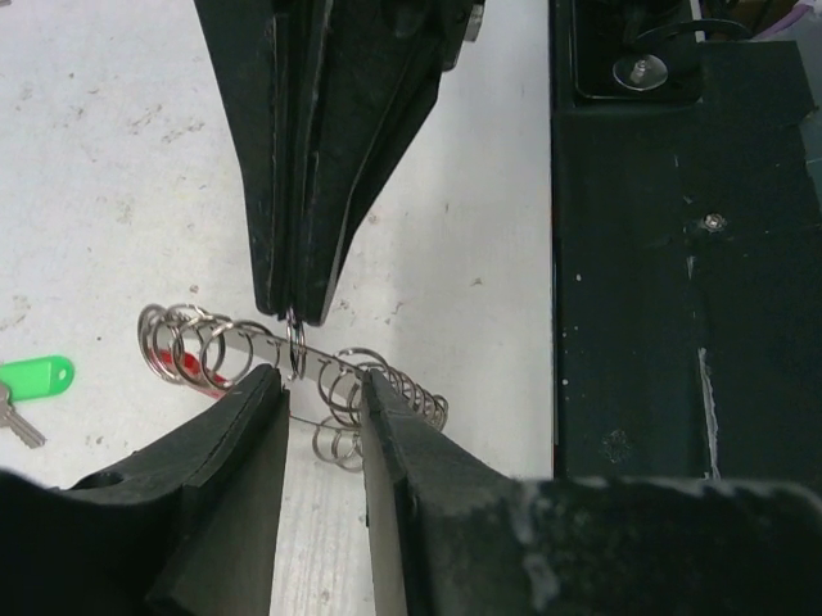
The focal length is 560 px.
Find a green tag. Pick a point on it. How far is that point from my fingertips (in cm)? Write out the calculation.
Where the fingertips would meet: at (319, 378), depth ≈ 14.9 cm
Green tag: at (36, 377), depth ≈ 30.1 cm
Ahead = object depth - fingertip depth = 30.1 - 14.9 = 15.2 cm
Right of the fingertips ≈ -16.0 cm
Down from the fingertips ≈ 1.8 cm
Distance = √(ahead² + right² + down²) = √(15.2² + (-16.0)² + 1.8²) = 22.1 cm
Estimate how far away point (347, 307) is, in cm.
29.7
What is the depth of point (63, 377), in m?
0.300
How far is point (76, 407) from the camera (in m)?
0.294
